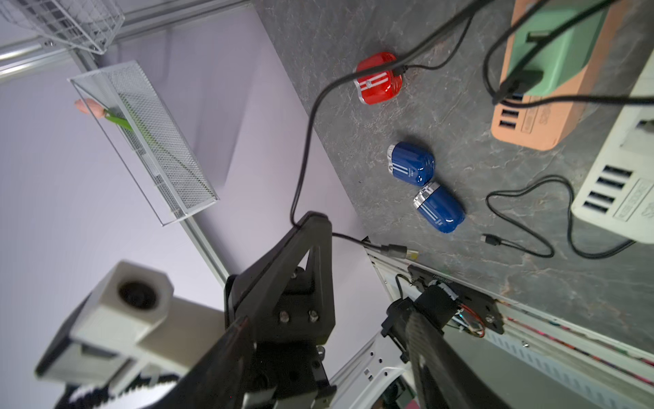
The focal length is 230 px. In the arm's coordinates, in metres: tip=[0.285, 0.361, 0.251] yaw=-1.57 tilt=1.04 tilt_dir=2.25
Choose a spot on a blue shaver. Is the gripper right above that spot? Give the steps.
Blue shaver: pixel (412, 162)
Where the gripper would land: (579, 105)
Gap right in the image ~ -0.092 m
Gap up in the image ~ -0.147 m
Image right, in the arm's axes = (cos(yaw), sin(yaw)) = (cos(-1.57), sin(-1.57)) = (0.001, -1.000)
Image up, in the arm's axes = (-sin(yaw), cos(yaw)) = (1.000, 0.001)
Move = gap right * image right + gap up * image up = -0.092 * (0.001, -1.000) + (-0.147) * (1.000, 0.001) = (-0.147, 0.092) m
Goal = tip + move = (0.285, 0.361) + (-0.147, 0.092) = (0.138, 0.453) m
Length of the move = sqrt((-0.147)**2 + 0.092**2) = 0.173 m
Lined up (within 0.02 m)? 0.173 >= 0.02, so no
